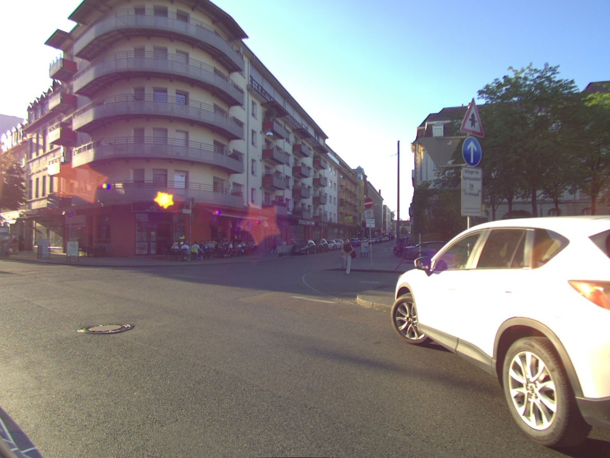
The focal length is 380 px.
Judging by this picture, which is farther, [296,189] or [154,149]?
[296,189]

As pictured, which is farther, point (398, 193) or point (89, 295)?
point (398, 193)

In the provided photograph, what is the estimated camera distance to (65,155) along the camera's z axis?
33.8 meters

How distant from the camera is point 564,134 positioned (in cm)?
2622

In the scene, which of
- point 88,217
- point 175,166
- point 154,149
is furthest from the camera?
point 88,217

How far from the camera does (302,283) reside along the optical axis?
14575 millimetres

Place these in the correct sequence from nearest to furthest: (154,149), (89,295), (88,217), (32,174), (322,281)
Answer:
1. (89,295)
2. (322,281)
3. (154,149)
4. (88,217)
5. (32,174)

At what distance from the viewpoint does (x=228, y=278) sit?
49.5ft

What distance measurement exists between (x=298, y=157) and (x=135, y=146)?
91.7 ft

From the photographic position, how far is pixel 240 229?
34.8 metres

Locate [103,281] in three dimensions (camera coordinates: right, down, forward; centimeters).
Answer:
(-686, 174, 1287)

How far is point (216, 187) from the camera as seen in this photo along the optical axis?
105 ft

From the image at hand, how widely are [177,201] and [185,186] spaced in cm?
116

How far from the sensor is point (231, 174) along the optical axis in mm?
31656

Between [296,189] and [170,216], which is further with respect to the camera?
[296,189]

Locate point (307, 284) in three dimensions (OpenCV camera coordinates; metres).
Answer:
(0.09, 1.95, 13.72)

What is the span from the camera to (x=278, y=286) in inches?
504

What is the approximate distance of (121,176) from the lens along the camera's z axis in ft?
87.4

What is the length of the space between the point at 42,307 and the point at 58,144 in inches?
1213

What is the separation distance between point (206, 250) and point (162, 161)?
22.7ft

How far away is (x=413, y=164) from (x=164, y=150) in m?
54.8

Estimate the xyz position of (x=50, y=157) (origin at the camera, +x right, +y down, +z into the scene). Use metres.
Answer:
(-25.00, -6.80, 36.95)

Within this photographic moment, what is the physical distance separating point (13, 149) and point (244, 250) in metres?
32.8
